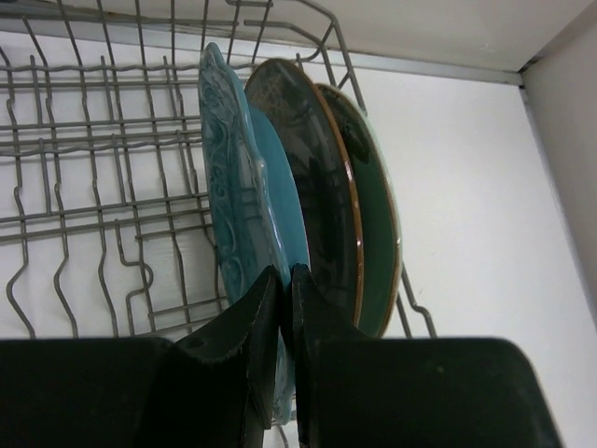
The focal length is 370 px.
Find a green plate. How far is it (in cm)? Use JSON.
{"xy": [382, 245], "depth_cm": 18.6}
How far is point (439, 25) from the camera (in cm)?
47.6
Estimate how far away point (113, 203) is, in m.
0.331
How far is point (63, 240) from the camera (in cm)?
30.8
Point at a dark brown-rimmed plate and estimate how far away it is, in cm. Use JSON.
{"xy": [278, 89], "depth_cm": 20.8}
